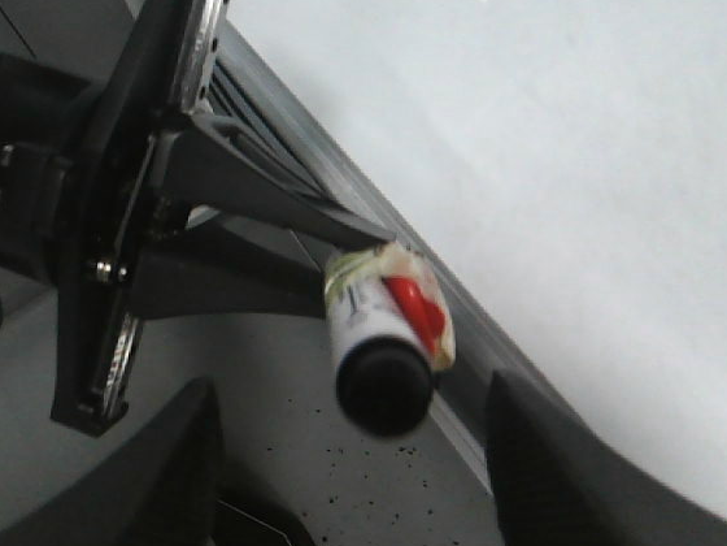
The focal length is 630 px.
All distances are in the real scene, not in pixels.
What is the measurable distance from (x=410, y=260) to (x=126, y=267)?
0.087 meters

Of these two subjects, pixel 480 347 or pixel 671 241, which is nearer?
pixel 671 241

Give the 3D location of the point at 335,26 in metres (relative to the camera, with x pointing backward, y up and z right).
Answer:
(-0.293, 0.115, -0.013)

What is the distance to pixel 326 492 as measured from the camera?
98.4cm

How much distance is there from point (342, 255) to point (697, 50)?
128 mm

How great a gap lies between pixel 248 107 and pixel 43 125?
165mm

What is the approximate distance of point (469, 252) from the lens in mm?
257

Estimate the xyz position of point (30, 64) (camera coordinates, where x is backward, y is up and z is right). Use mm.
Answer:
(-184, 61, -97)

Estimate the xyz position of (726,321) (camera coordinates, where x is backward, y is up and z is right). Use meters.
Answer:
(-0.200, -0.015, 0.112)

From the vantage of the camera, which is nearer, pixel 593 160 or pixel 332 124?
pixel 593 160

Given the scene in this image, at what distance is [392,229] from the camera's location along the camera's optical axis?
0.913 feet

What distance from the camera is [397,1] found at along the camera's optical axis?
0.875 feet

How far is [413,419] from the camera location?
111 millimetres

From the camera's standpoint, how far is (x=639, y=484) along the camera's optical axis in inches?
3.07

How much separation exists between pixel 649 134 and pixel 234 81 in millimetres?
216

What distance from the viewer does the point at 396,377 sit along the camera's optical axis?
109 mm

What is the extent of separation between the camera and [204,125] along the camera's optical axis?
0.575ft

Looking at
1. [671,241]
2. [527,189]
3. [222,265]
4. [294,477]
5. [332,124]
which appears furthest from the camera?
[294,477]

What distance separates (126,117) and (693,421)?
0.198 meters

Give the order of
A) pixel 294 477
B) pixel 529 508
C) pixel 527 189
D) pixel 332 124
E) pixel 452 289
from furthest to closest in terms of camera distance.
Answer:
pixel 294 477
pixel 332 124
pixel 452 289
pixel 527 189
pixel 529 508

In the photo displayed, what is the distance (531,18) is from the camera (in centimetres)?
23.0

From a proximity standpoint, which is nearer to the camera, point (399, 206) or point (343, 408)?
point (343, 408)
